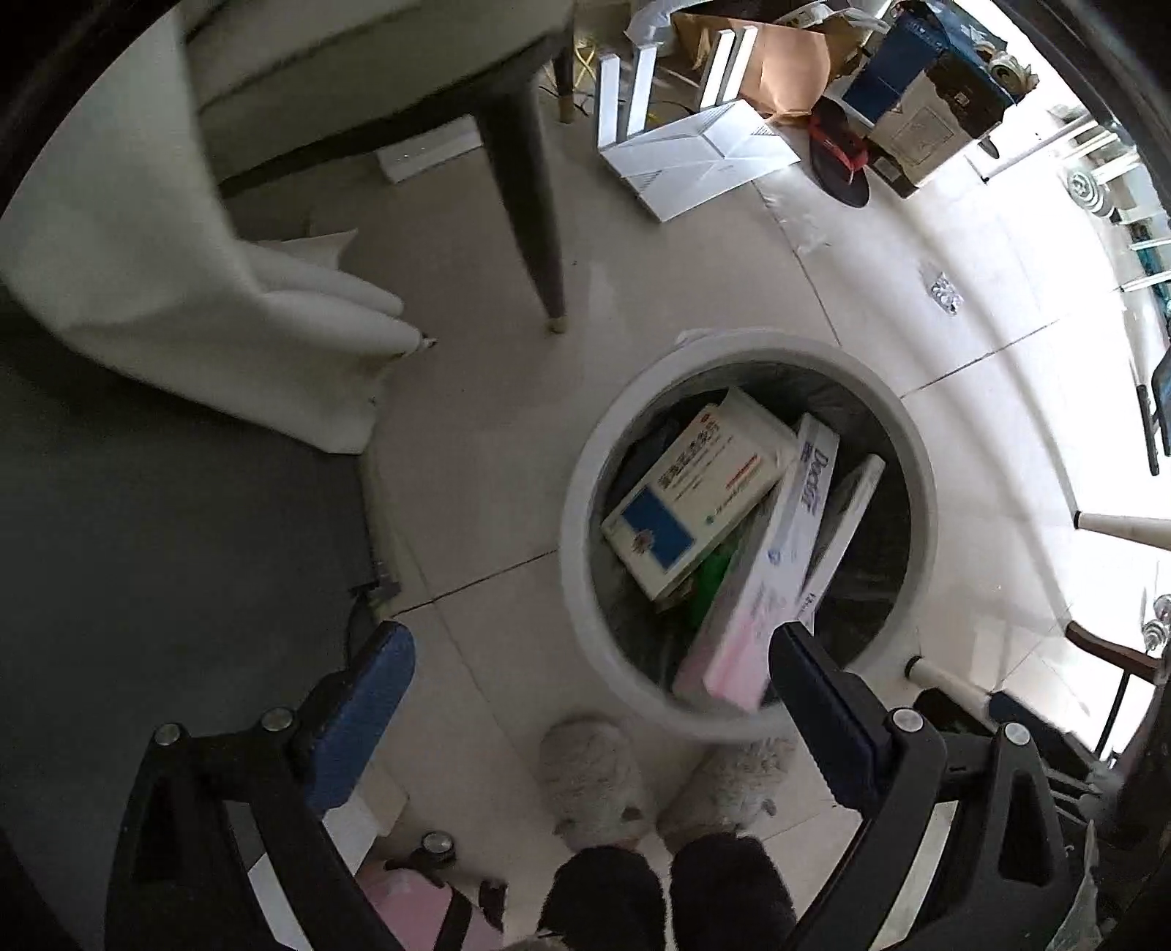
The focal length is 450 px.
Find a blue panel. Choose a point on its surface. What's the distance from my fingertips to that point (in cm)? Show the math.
Where the fingertips would meet: at (586, 613), depth ≈ 13.1 cm
Blue panel: at (660, 529), depth ≈ 29.6 cm
Forward = object depth - fingertip depth = 29.6 - 13.1 = 16.5 cm
Right of the fingertips ≈ 4.8 cm
Down from the fingertips ≈ -1.2 cm
Straight-line distance = √(forward² + right² + down²) = √(16.5² + 4.8² + (-1.2)²) = 17.2 cm
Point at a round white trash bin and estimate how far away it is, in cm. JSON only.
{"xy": [923, 470], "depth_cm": 22.8}
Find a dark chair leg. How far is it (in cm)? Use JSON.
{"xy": [531, 212], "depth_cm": 22.1}
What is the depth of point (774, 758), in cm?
44.9
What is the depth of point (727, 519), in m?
0.269
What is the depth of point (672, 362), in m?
0.220
